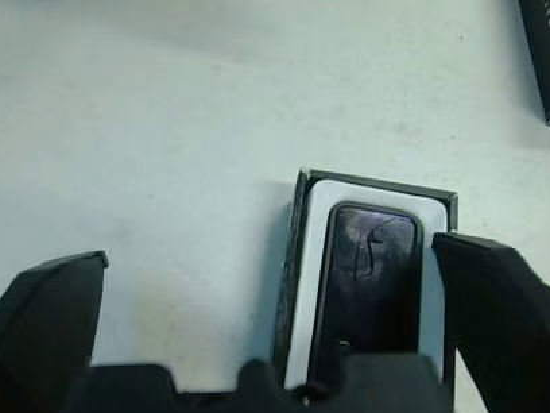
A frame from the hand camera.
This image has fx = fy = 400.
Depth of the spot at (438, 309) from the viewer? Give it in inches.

4.1 in

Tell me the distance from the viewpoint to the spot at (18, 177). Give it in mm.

142 mm

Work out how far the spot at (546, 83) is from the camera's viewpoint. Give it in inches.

6.4 in

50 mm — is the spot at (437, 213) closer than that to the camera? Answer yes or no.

No

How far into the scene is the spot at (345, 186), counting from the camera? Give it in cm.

11.6 cm

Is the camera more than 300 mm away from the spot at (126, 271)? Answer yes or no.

No

